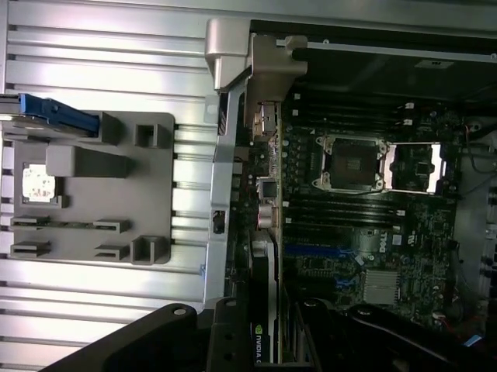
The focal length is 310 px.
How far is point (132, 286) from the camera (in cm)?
43.0
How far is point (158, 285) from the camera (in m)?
0.43
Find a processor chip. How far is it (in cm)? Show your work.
Position in the image: (39, 185)
Endpoints: (38, 163), (38, 202)
Size in pixels = 202 − 163 = 39 px
Actual size ≈ 5.2 cm
Depth = focal length × actual size / size in pixels = 310 × 5.2 / 39 = 41.3 cm
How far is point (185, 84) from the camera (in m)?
0.42
